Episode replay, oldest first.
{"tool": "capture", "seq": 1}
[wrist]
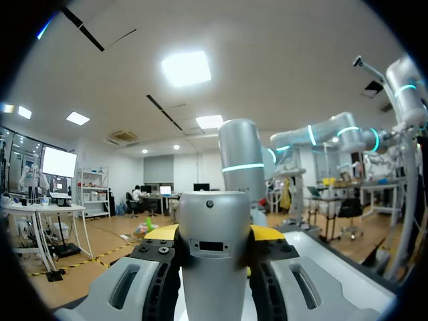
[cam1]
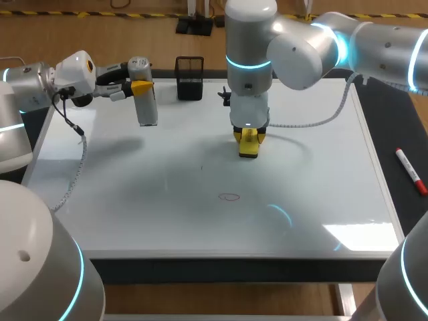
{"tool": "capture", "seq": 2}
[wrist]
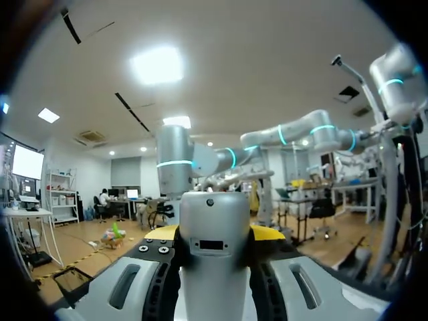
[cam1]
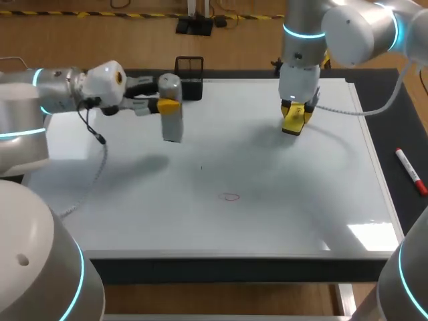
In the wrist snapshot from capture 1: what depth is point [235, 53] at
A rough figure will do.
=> 5ft
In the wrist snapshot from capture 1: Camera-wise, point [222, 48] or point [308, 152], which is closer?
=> point [222, 48]
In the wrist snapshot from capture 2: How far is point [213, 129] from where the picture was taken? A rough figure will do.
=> 13ft
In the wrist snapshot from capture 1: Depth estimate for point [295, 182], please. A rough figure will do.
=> 7ft
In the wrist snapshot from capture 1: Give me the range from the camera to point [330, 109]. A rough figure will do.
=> 8ft
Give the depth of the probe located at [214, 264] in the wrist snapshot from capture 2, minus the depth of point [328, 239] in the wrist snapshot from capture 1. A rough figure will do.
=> -5ft
